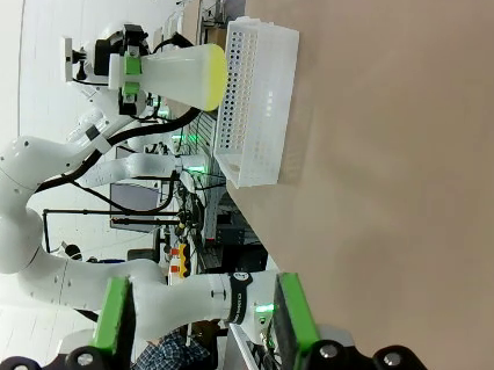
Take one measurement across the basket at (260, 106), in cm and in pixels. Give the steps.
Physical size: about 27.6 cm
Edges: (243, 185), (266, 22)
Size in the image = sqrt((266 - 243)^2 + (185 - 22)^2) = 165 px
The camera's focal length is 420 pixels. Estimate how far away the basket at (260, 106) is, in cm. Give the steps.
Depth = focal length * physical size / size in the image = 420 * 27.6 / 165 = 70.3 cm
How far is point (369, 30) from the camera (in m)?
0.440
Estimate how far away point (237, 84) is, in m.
0.831
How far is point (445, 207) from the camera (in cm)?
32.0
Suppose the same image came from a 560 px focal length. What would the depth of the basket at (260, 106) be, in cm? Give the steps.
Depth = focal length * physical size / size in the image = 560 * 27.6 / 165 = 93.7 cm
